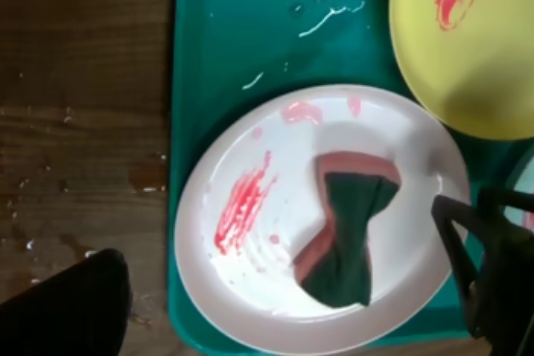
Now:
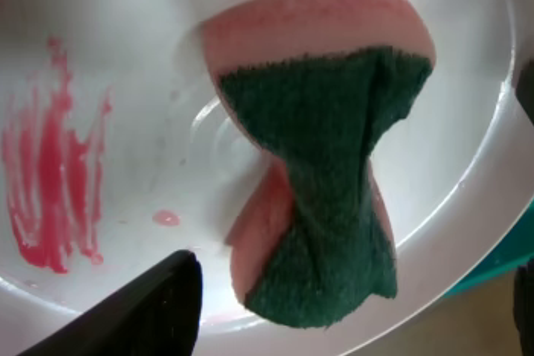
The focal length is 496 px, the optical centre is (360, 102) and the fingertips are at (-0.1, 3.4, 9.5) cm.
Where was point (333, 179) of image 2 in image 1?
[357, 223]
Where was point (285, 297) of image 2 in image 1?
[320, 284]
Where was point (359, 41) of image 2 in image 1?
[373, 171]
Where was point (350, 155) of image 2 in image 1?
[364, 214]
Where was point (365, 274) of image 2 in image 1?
[359, 281]
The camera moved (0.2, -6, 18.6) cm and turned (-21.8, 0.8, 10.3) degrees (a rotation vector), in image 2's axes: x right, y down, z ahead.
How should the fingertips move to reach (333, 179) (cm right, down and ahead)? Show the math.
Same point in image 1: (357, 223)
Lens distortion: small
With the camera's turn undone = (357, 223) rotated by (21.8, -0.8, -10.3) degrees = (355, 32)
Parallax in y = 32 - 179 = -147 px
Pixels from centre = 32 - 102 = -70 px
Depth = (focal length · move down - pixels from centre · move ahead) / parallax = (496 · (-6) - (-70) · 18.6) / (-147) = (-2976 - (-1302)) / (-147) = -1674 / (-147) = 11.4 cm
Right of the camera = (x - centre x) · depth / focal length = (333 - 360) · 11.4 / 496 = -0.6 cm
Down from the camera = (y - centre y) · depth / focal length = (179 - 102) · 11.4 / 496 = 1.8 cm
From the fingertips = (right, down, depth) - fingertips = (-0.6, 1.8, 11.4) - (-0.1, 3.4, 9.5) = (-0.5, -1.6, 1.9) cm
Between the fingers? no
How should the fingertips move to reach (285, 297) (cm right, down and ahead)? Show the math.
Same point in image 1: (320, 284)
Lens distortion: small
With the camera's turn undone = (320, 284) rotated by (21.8, -0.8, -10.3) degrees = (330, 93)
Parallax in y = 93 - 297 = -204 px
Pixels from centre = 93 - 102 = -9 px
Depth = (focal length · move down - pixels from centre · move ahead) / parallax = (496 · (-6) - (-9) · 18.6) / (-204) = (-2976 - (-167.4)) / (-204) = -2808.6 / (-204) = 13.8 cm
Right of the camera = (x - centre x) · depth / focal length = (285 - 360) · 13.8 / 496 = -2.1 cm
Down from the camera = (y - centre y) · depth / focal length = (297 - 102) · 13.8 / 496 = 5.4 cm
From the fingertips = (right, down, depth) - fingertips = (-2.1, 5.4, 13.8) - (-0.1, 3.4, 9.5) = (-2.0, 2.0, 4.3) cm
Between the fingers? no
